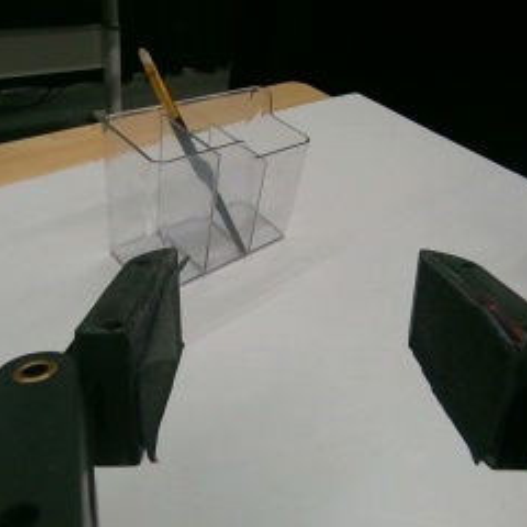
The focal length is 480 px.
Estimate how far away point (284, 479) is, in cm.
23.5
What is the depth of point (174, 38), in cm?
225.5
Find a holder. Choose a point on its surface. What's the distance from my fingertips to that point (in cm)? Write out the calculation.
Where the fingertips would meet: pixel (291, 295), depth ≈ 11.4 cm
Holder: pixel (203, 181), depth ≈ 27.6 cm
Forward = object depth − fingertip depth = 27.6 − 11.4 = 16.2 cm
Right of the fingertips ≈ -3.7 cm
Down from the fingertips ≈ -5.5 cm
Total distance = √(forward² + right² + down²) = √(16.2² + (-3.7)² + (-5.5)²) = 17.5 cm
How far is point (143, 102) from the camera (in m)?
2.120
